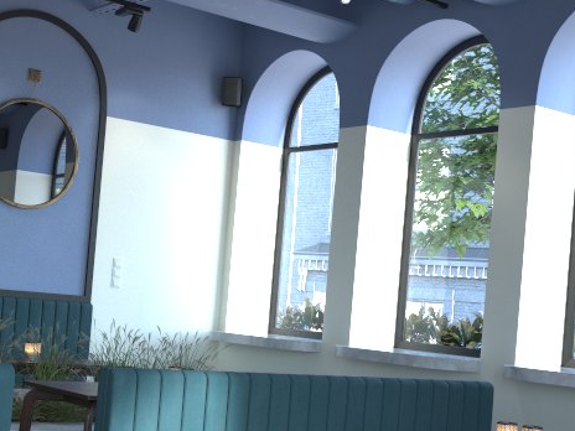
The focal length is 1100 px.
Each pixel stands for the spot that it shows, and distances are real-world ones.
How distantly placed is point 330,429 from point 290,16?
4.27 metres

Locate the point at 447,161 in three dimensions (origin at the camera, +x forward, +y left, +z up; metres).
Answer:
(8.43, -1.22, 0.40)

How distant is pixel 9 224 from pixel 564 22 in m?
4.31

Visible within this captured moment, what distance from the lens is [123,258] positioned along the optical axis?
29.7ft

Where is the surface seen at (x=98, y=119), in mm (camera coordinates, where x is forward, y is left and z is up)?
(8938, 1534, 776)

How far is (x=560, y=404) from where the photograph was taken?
6748mm

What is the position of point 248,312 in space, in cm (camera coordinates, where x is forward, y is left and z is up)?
(972, 35, -87)

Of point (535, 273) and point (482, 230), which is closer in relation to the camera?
point (535, 273)

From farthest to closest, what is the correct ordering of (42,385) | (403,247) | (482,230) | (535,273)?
(403,247) > (482,230) > (535,273) > (42,385)

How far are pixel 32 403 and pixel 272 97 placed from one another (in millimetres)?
4844

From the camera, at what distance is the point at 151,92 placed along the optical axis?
926 centimetres

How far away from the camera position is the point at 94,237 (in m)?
8.86

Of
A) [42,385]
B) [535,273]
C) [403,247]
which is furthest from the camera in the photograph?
[403,247]

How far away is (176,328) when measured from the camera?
9.37 m

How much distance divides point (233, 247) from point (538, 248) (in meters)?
3.21

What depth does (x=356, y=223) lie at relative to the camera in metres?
8.41

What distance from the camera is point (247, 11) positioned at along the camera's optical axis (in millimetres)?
8187

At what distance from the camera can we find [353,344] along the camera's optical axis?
328 inches

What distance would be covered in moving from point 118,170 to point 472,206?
9.54 ft

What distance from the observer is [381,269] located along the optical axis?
8.52 m

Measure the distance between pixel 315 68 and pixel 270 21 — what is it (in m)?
1.36

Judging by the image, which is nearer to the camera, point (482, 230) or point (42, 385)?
point (42, 385)

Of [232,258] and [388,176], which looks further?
[232,258]
